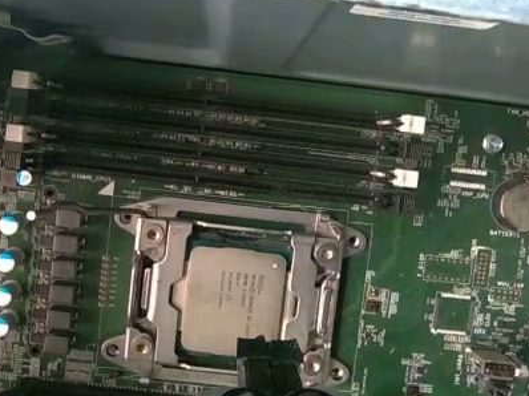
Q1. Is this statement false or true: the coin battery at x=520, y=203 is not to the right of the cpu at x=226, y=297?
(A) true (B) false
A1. (B) false

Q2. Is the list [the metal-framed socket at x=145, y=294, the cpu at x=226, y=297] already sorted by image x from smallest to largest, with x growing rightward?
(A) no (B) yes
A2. (B) yes

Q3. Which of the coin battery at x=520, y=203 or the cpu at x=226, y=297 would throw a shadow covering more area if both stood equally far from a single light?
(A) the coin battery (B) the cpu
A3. (B) the cpu

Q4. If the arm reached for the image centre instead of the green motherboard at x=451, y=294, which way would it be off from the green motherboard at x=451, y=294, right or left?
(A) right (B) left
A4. (B) left

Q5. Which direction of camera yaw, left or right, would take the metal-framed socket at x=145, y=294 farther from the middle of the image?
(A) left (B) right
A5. (B) right

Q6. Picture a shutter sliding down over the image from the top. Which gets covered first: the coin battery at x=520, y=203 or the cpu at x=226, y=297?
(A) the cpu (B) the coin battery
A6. (B) the coin battery

